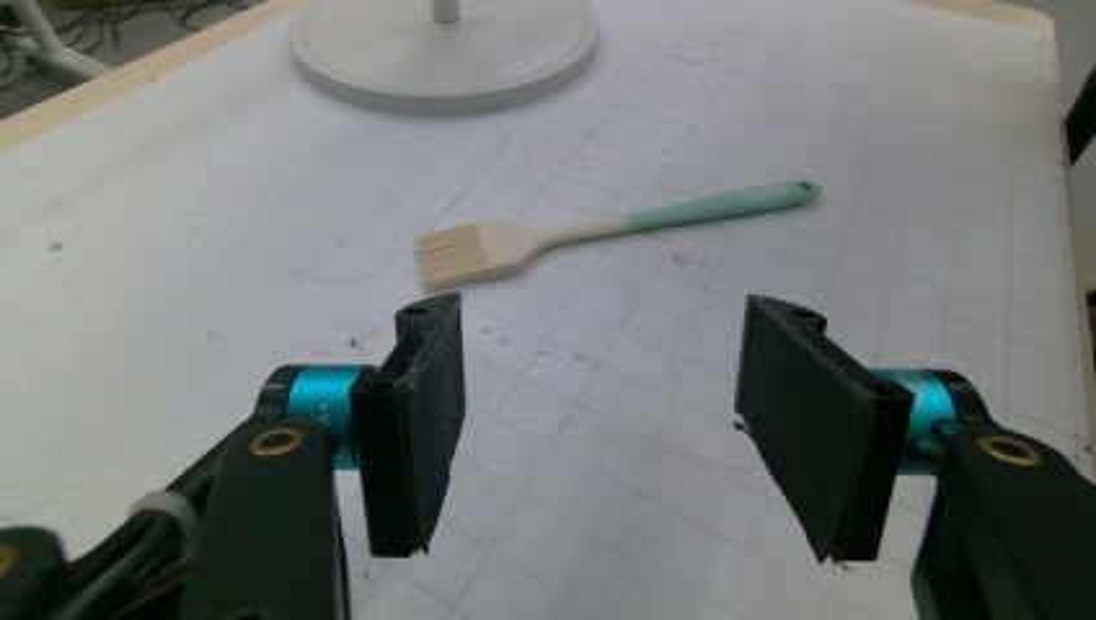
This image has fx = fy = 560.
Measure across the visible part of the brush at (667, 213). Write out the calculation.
True size ≈ 20.3 cm
Edges: (418, 263), (819, 183)
Apparent size = √((819 - 418)² + (263 - 183)²) = 409 px
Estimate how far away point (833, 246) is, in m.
0.265
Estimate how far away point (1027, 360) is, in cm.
22.6
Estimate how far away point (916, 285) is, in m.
0.251
